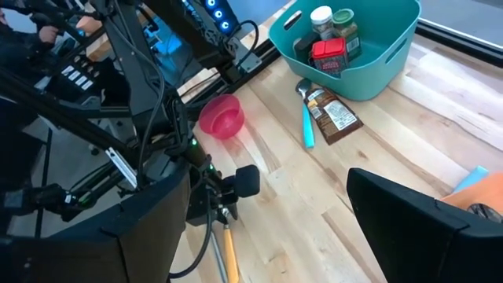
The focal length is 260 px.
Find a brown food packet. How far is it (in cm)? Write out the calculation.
Pixel: (338, 121)
Edges: (319, 88), (346, 135)
Apparent size = sqrt((346 - 319)^2 + (135 - 88)^2) = 54 px
Actual size: about 11.7 cm
Depth = focal length * actual size / apparent size = 260 * 11.7 / 54 = 56.3 cm
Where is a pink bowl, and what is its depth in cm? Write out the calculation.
Pixel: (222, 115)
Edges: (200, 126), (241, 110)
Apparent size = sqrt((241 - 200)^2 + (126 - 110)^2) = 44 px
Actual size: about 11.2 cm
Depth = focal length * actual size / apparent size = 260 * 11.2 / 44 = 66.2 cm
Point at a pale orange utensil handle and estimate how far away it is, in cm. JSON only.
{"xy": [229, 250], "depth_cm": 48.4}
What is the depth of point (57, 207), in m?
0.70
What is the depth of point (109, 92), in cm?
180.4
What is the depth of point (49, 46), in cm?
155.6
